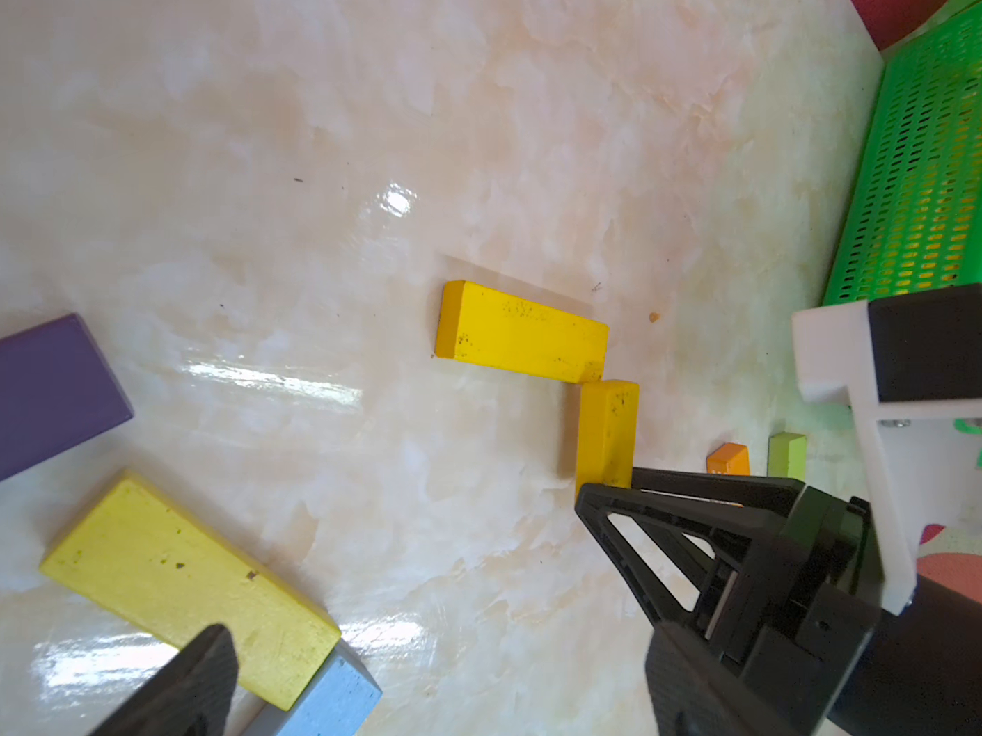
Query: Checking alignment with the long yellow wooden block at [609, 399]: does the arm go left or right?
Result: right
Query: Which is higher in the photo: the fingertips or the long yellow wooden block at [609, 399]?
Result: the long yellow wooden block at [609, 399]
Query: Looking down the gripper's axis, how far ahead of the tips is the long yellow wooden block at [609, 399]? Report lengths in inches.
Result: 5.1
